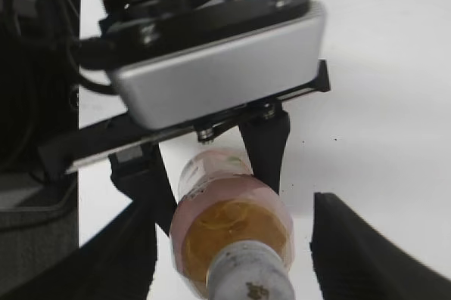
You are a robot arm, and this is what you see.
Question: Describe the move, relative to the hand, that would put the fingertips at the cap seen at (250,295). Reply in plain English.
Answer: Roughly 0.4 cm right, 1.9 cm down and 1.2 cm back.

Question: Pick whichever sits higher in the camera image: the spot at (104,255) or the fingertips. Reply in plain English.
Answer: In the camera image, the fingertips appear higher than the spot at (104,255).

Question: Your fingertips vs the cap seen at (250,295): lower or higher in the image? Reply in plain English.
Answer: In the image, the fingertips appear higher than the cap seen at (250,295).

